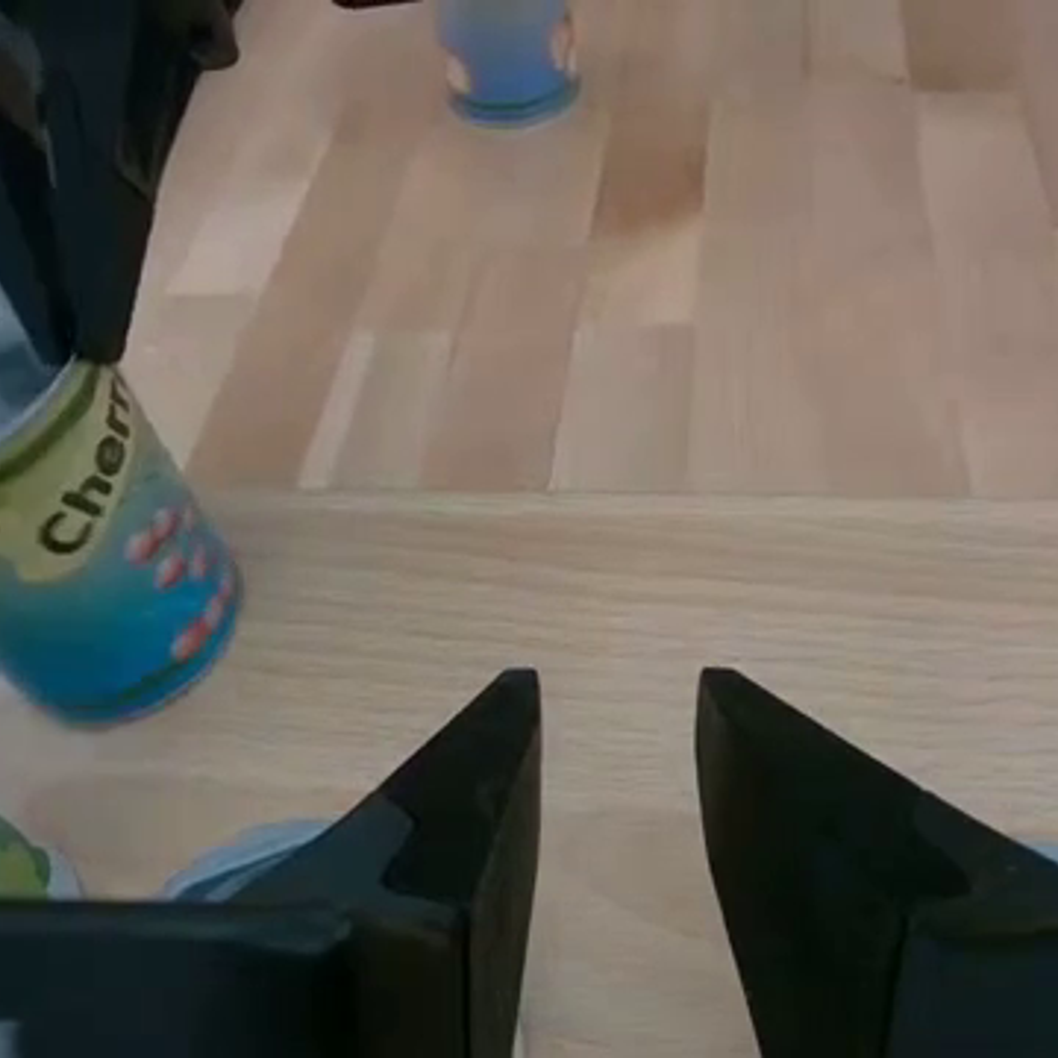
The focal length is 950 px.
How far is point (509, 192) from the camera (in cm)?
43.8
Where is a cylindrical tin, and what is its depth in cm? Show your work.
Position in the image: (495, 101)
Opposite edges: (448, 63), (574, 63)
Apparent size = 574 - 448 = 126 px
True size: about 6.1 cm
Depth = focal length * true size / apparent size = 950 * 6.1 / 126 = 46.0 cm
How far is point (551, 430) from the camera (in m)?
0.351
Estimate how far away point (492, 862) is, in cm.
6.5
